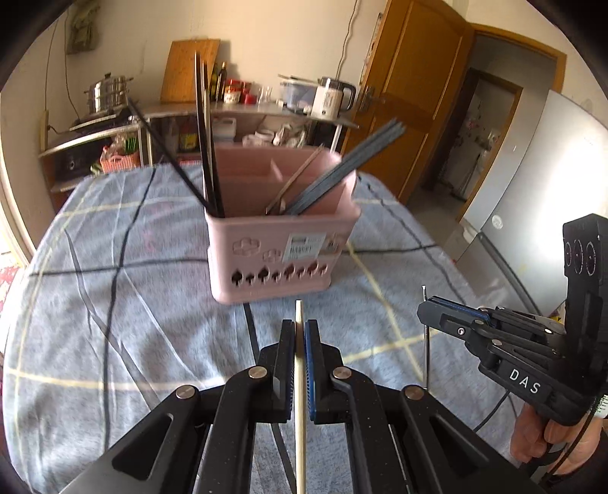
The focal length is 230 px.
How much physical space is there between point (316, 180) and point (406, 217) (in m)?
0.372

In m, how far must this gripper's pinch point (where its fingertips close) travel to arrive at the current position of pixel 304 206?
0.102

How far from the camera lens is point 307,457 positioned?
0.152m

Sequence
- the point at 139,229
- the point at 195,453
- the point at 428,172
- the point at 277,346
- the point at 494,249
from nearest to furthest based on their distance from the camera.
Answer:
the point at 195,453 < the point at 277,346 < the point at 139,229 < the point at 494,249 < the point at 428,172

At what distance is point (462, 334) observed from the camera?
0.119 metres

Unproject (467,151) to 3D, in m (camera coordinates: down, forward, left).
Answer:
(-1.755, 2.568, -2.545)

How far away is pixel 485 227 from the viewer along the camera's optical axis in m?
0.749

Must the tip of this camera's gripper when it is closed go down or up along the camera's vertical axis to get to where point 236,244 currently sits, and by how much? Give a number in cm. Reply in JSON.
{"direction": "up", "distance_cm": 5.3}

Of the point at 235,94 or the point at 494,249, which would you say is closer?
the point at 494,249

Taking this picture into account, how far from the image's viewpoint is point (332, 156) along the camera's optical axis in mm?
251

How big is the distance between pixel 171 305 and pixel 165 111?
1118mm

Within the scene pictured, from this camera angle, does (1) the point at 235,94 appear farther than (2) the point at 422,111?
No

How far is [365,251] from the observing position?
356 mm

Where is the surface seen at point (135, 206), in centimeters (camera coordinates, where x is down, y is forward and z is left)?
(-10.3, 32.0, 28.6)

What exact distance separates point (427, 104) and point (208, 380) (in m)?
1.838

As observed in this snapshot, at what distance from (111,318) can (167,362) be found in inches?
3.45

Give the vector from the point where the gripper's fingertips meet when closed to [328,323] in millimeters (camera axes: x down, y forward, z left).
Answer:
(30, 125, -31)

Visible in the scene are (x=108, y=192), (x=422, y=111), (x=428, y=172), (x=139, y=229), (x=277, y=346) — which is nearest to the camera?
(x=277, y=346)

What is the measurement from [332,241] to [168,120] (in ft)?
4.603

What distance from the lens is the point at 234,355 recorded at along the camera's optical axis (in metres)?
0.207

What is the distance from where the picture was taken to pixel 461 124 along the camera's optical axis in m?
2.178

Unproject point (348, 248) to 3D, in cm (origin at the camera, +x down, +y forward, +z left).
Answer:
(-2.7, 35.3, -7.3)

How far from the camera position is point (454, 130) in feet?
7.337

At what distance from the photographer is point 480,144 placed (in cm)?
250.1

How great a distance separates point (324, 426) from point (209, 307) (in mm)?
167

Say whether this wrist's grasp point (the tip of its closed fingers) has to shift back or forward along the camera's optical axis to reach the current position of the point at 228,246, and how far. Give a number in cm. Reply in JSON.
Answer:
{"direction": "forward", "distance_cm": 6.4}
